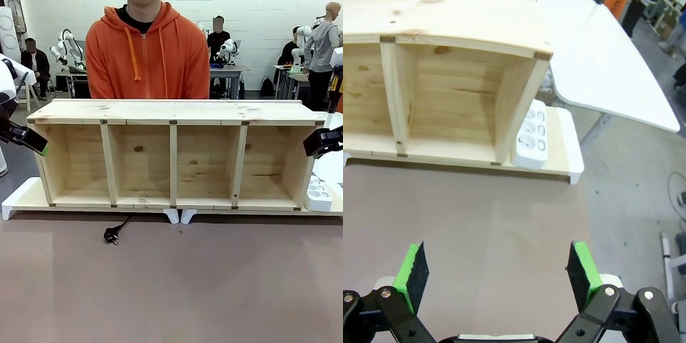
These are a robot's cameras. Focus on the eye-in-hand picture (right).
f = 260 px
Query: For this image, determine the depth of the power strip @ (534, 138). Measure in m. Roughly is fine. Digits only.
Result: 0.56
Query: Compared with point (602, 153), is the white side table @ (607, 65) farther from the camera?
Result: no
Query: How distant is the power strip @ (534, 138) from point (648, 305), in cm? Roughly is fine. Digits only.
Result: 49
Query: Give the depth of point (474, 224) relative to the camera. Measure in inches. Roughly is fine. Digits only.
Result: 21
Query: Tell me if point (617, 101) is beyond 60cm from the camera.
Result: yes
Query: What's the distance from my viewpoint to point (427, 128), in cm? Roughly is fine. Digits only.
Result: 52
